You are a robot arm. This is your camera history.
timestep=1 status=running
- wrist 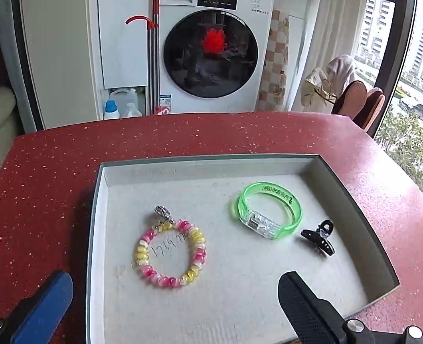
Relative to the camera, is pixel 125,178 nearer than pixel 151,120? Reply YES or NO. YES.
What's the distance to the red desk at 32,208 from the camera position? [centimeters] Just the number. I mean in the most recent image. 23
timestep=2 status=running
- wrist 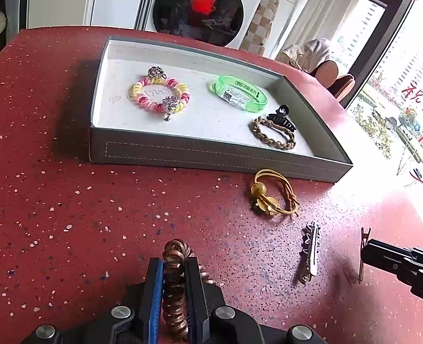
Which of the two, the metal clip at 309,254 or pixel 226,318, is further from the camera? metal clip at 309,254
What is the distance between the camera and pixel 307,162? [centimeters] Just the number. 24
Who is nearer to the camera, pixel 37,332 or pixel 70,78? pixel 37,332
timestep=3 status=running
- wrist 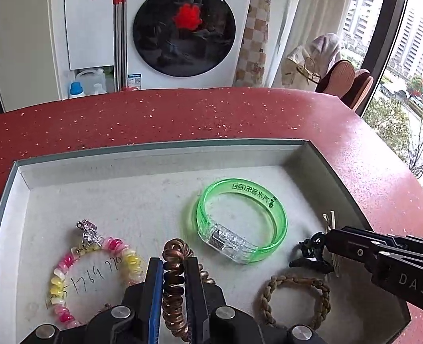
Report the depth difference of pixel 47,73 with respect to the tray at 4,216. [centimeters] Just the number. 58
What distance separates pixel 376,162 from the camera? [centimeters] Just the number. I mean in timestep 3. 35
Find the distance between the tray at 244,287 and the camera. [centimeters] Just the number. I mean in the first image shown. 20
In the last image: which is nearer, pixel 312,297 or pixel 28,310 pixel 28,310
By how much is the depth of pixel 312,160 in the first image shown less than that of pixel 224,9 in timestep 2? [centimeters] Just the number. 81
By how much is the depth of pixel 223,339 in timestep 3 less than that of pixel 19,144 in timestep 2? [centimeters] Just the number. 9
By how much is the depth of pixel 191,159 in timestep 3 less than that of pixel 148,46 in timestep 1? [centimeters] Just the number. 68
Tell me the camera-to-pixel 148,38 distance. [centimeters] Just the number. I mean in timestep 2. 41
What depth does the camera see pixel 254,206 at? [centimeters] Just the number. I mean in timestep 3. 21
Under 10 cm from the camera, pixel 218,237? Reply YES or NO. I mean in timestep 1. NO.
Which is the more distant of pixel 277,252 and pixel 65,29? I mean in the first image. pixel 65,29
